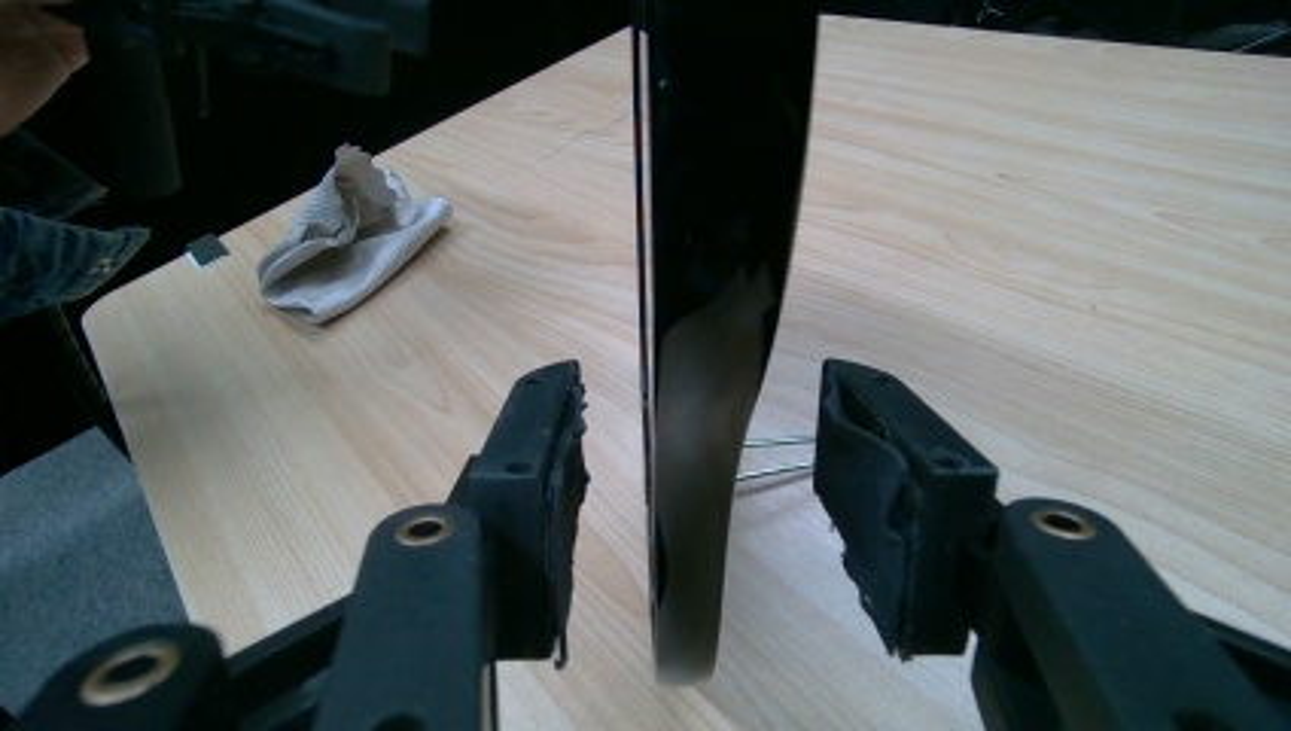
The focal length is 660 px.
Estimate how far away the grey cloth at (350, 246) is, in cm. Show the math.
True size ~ 6.4 cm
Edge pixels: (302, 213), (392, 276)
Size in the image = sqrt((392 - 302)**2 + (276 - 213)**2) = 110 px
Distance from the camera = focal length * true size / size in the image = 660 * 6.4 / 110 = 38.4 cm
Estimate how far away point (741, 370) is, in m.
0.069
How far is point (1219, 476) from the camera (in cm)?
20.9
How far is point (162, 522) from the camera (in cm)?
28.7
